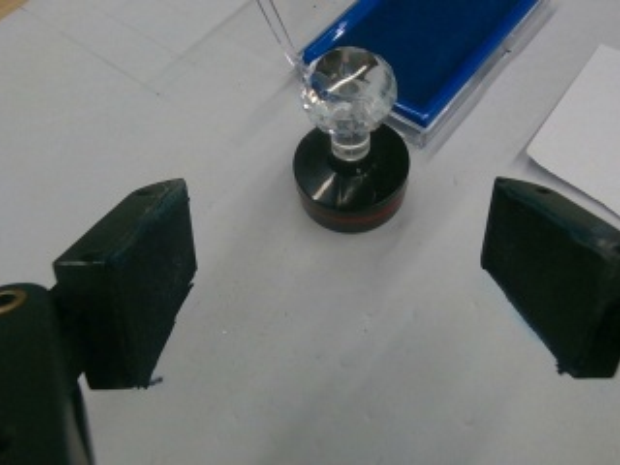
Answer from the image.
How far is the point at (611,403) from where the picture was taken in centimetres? 15.5
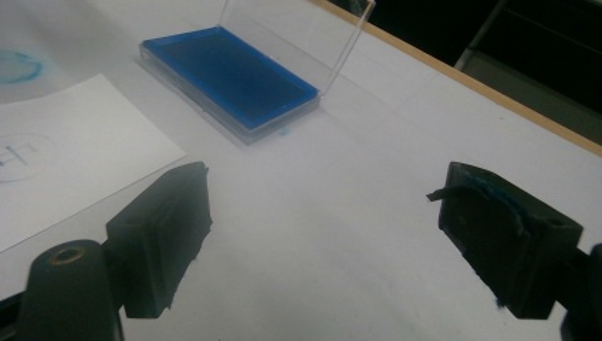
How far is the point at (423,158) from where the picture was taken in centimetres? 26.7
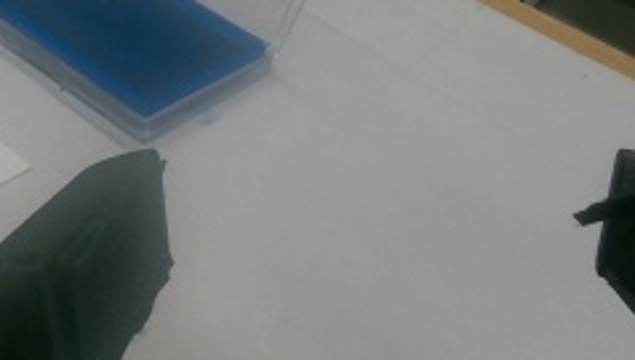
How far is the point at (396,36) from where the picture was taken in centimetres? 36.9
